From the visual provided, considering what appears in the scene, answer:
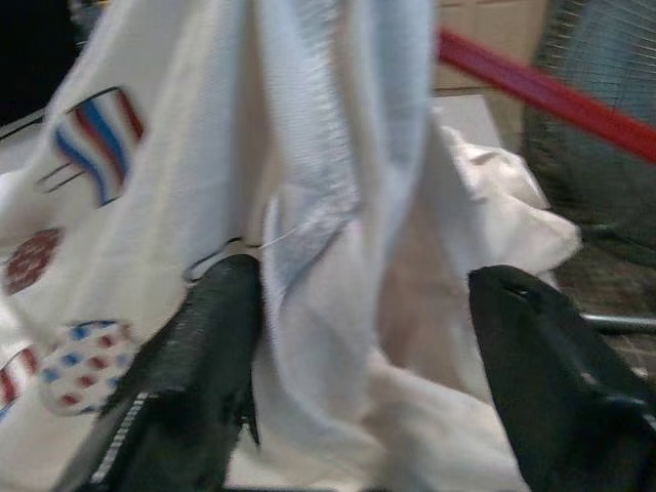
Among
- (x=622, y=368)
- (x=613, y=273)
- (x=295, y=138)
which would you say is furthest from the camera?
(x=613, y=273)

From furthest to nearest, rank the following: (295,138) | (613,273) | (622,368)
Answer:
1. (613,273)
2. (295,138)
3. (622,368)

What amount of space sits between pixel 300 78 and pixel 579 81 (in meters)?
0.56

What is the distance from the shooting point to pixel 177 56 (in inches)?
3.85

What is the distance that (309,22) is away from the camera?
84mm

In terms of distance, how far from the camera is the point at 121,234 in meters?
0.11

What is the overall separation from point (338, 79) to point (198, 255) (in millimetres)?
53

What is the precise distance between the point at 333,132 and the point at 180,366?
55 millimetres

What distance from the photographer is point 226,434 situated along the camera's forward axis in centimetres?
7.3

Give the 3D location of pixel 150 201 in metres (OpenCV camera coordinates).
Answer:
(-0.043, -0.011, 0.100)

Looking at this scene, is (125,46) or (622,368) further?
(125,46)

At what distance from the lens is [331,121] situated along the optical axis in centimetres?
8.8

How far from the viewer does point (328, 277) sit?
9.3 cm

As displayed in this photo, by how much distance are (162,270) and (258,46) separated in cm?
5.7

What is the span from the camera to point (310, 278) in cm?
9.4

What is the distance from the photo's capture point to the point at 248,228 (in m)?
0.10

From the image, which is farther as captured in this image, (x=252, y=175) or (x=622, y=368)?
(x=252, y=175)

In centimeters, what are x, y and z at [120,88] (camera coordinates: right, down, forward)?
(-5.6, -4.2, 11.1)

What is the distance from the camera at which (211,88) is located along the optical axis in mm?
92

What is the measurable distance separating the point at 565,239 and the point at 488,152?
0.285ft

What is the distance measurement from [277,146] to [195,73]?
0.03 metres

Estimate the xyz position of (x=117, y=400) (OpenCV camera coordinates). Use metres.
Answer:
(-0.031, 0.023, 0.061)
